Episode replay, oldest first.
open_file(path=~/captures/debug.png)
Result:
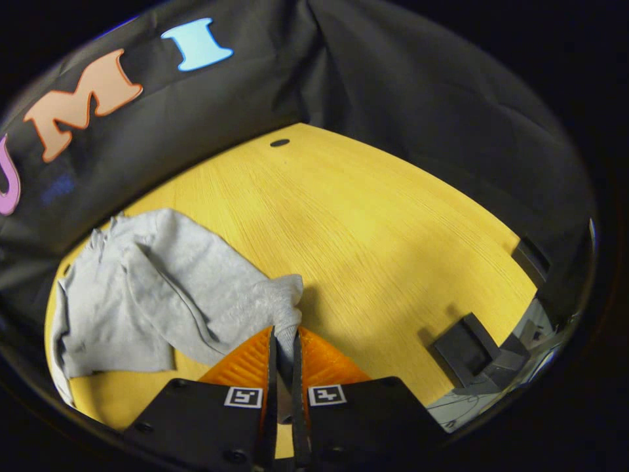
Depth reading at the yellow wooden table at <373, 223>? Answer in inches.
10.7 inches

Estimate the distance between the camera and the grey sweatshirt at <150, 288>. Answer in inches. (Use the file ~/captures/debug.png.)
7.2 inches

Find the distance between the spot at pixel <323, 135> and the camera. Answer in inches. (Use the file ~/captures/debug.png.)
20.6 inches

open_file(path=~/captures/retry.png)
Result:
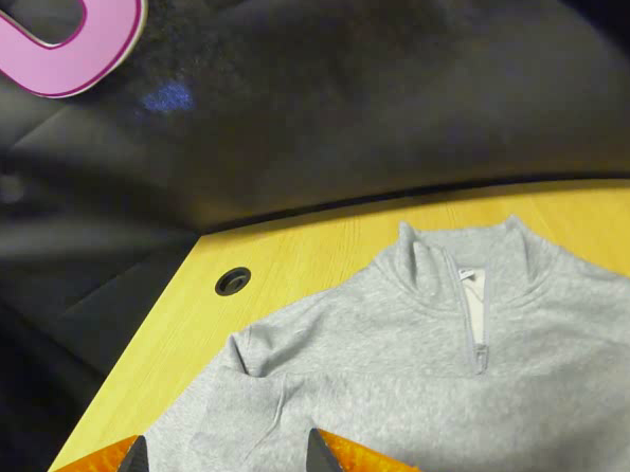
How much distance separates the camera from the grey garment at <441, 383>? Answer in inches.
9.2 inches

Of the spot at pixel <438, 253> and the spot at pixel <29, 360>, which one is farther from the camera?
The spot at pixel <29, 360>

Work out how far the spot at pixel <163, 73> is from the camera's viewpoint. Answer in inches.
13.0 inches

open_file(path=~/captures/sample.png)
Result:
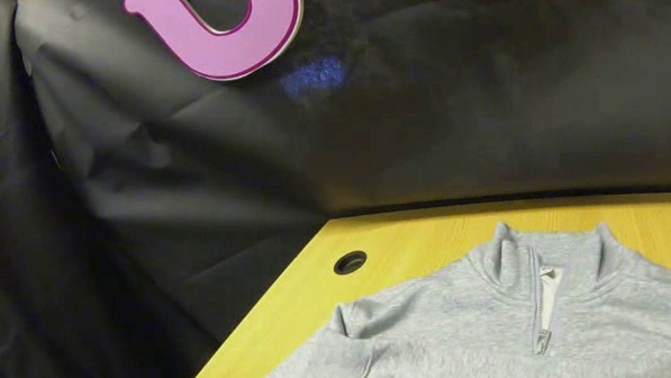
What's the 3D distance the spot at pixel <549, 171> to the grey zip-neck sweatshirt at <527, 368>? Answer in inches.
11.6 inches

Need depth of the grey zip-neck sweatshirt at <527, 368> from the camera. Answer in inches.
9.2 inches

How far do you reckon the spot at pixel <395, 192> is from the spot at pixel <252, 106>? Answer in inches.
10.6 inches

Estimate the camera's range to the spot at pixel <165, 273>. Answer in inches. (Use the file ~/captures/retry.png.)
21.9 inches

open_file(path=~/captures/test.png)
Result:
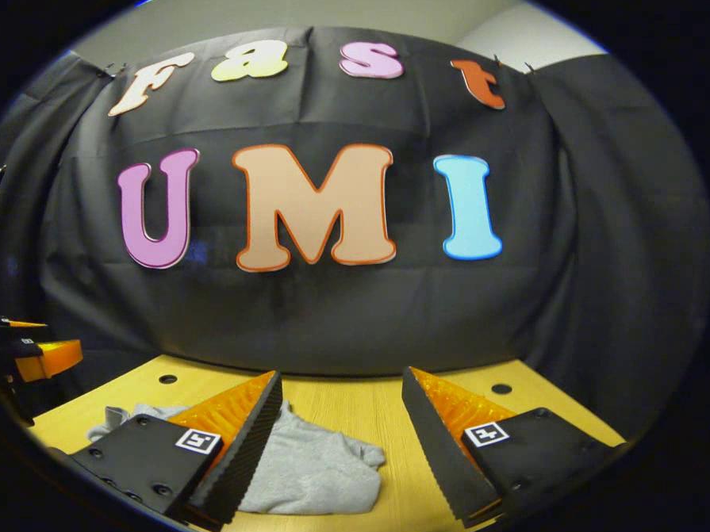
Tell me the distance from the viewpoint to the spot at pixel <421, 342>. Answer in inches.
21.5 inches

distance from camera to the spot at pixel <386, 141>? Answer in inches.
21.3 inches

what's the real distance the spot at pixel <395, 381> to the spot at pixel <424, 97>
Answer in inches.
35.0 inches

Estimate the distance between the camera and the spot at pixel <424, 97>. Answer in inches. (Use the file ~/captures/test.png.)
22.1 inches

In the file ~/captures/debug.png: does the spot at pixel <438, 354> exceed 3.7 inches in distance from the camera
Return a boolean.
True

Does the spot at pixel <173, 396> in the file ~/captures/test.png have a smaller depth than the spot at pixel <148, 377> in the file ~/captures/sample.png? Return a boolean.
True

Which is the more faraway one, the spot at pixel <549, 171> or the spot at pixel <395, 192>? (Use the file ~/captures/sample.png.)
The spot at pixel <395, 192>

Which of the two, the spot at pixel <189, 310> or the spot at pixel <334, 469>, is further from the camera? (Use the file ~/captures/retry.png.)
The spot at pixel <189, 310>

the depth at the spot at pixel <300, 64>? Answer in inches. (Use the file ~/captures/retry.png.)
13.0 inches

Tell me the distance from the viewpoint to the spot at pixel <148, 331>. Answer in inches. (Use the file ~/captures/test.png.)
19.4 inches

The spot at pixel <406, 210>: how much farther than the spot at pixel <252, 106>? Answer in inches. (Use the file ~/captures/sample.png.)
3.3 inches

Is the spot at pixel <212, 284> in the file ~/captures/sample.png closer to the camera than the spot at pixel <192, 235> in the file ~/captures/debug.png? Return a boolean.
False

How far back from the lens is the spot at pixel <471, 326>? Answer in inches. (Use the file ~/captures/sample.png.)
12.5 inches

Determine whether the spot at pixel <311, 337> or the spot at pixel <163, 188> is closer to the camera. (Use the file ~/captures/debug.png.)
The spot at pixel <311, 337>

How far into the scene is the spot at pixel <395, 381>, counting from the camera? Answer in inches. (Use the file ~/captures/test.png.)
23.4 inches

